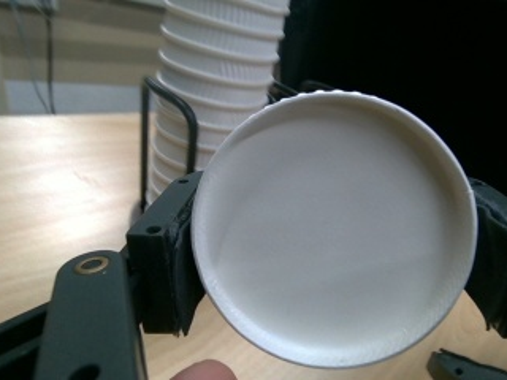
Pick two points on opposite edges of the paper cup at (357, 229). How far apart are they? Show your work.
Actual size: about 6.8 cm
Opposite edges: (192, 229), (476, 229)
Size in pixels = 476 - 192 = 284 px
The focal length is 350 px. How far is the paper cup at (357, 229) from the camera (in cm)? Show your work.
Distance from the camera = focal length * actual size / size in pixels = 350 * 6.8 / 284 = 8.4 cm
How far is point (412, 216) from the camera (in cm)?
8.7
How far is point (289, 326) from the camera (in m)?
0.087
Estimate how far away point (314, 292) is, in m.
0.089
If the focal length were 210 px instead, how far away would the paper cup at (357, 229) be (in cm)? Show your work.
Distance from the camera = focal length * actual size / size in pixels = 210 * 6.8 / 284 = 5.0 cm
